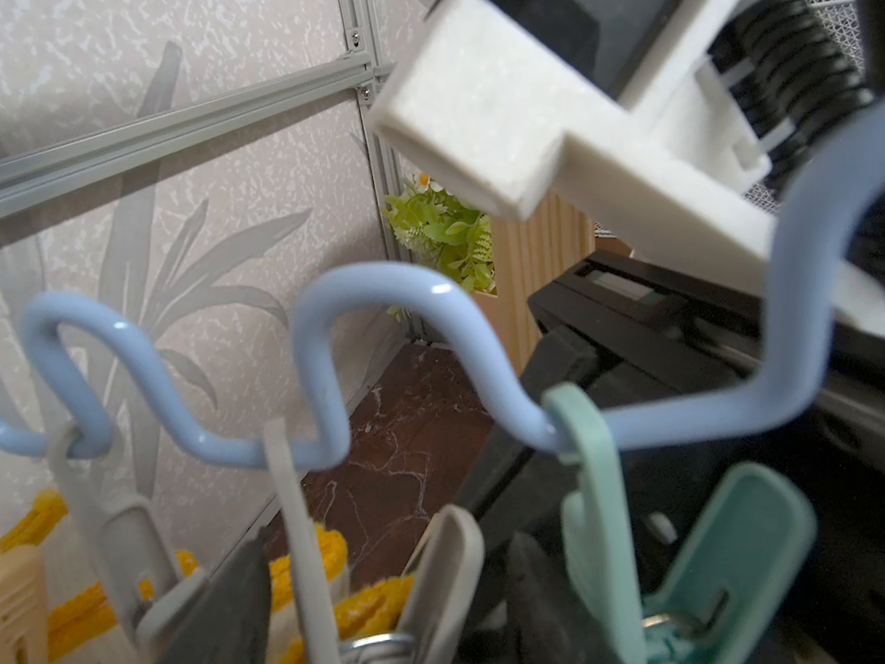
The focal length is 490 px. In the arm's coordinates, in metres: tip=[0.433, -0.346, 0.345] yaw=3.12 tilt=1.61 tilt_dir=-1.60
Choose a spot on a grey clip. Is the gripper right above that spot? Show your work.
Grey clip: pixel (372, 643)
Going straight down, the gripper lands at: (387, 562)
Gap right in the image ≈ -0.006 m
Gap up in the image ≈ -0.007 m
Image right, in the arm's axes = (cos(yaw), sin(yaw)) = (cos(3.12), sin(3.12)) = (-1.000, 0.022)
Image up, in the arm's axes = (-sin(yaw), cos(yaw)) = (-0.022, -1.000)
Move = gap right * image right + gap up * image up = -0.006 * (-1.000, 0.022) + (-0.007) * (-0.022, -1.000) = (0.006, 0.007) m
Goal = tip + move = (0.433, -0.346) + (0.006, 0.007) = (0.439, -0.339) m
Distance to move = sqrt(0.006^2 + 0.007^2) = 0.009 m
Lined up (within 0.02 m)? 0.009 < 0.02, so yes
